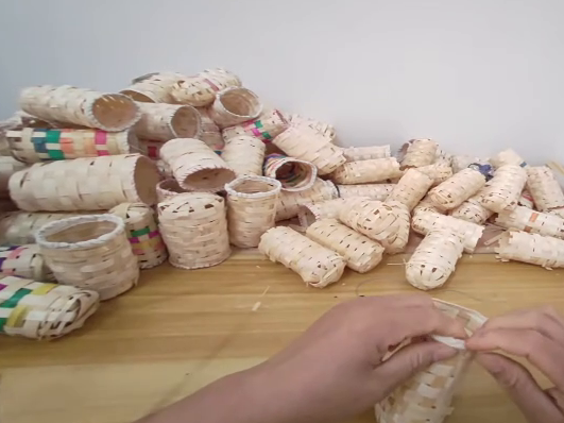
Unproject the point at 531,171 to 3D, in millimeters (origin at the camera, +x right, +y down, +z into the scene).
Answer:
(459, -92, 520)

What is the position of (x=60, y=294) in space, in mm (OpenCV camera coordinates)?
(-178, 90, 392)

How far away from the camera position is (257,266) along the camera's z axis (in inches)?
18.69

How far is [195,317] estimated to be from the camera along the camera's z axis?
407 millimetres

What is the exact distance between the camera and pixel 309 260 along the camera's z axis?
0.41m

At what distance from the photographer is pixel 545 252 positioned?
391mm

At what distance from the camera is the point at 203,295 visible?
0.43 metres

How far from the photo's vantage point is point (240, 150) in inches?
21.09

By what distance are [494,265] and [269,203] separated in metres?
0.34

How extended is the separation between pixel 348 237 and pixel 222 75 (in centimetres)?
41.0

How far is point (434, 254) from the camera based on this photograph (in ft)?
1.29

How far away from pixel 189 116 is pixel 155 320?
358 millimetres

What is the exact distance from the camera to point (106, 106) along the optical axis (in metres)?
0.52

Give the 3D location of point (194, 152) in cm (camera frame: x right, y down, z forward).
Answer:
(-10.1, -9.9, 46.9)

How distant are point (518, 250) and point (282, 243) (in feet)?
1.05

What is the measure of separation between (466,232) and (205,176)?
1.257 ft

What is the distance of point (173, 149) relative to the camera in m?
0.49

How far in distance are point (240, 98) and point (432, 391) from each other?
57.9cm
